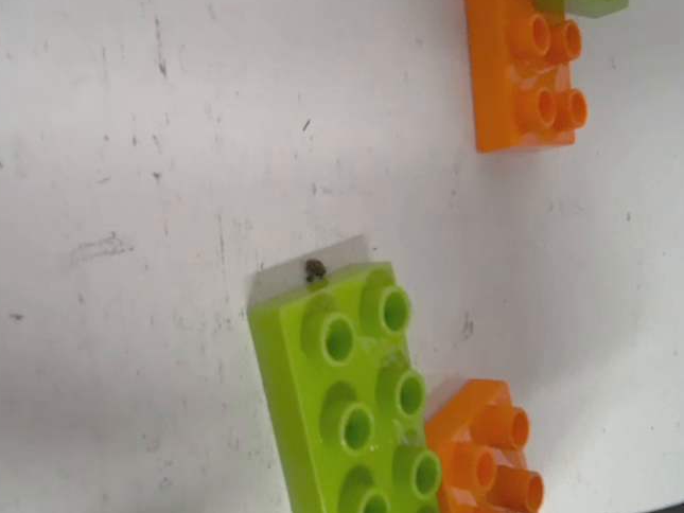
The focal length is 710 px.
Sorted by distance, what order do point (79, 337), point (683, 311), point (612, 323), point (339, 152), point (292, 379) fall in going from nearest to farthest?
point (79, 337), point (292, 379), point (339, 152), point (612, 323), point (683, 311)

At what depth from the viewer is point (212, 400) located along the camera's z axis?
0.121m

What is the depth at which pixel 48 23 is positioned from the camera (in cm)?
10.0

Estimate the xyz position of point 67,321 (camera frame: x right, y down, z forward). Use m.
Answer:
(-0.041, 0.009, 0.100)

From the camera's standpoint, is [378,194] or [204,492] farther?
[378,194]

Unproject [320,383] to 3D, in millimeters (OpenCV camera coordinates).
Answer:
(-4, 22, 131)

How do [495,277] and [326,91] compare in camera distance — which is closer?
[326,91]

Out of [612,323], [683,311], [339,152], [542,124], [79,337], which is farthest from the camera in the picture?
[683,311]

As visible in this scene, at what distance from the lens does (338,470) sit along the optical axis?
132 mm

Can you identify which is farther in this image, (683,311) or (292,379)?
(683,311)

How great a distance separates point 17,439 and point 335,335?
0.201 ft

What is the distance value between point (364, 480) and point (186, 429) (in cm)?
3.8

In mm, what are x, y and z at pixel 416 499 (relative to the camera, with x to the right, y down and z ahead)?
(14, 45, 143)

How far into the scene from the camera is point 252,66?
0.131m

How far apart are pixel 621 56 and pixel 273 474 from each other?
184 mm

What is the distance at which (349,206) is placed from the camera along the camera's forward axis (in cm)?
15.0

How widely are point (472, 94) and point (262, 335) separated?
0.090m

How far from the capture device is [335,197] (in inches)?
5.76

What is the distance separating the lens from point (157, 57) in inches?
4.54

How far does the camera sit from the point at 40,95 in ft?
0.324

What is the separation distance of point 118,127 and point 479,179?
0.104 metres

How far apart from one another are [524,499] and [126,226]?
11.4 centimetres

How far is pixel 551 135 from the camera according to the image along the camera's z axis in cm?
19.5
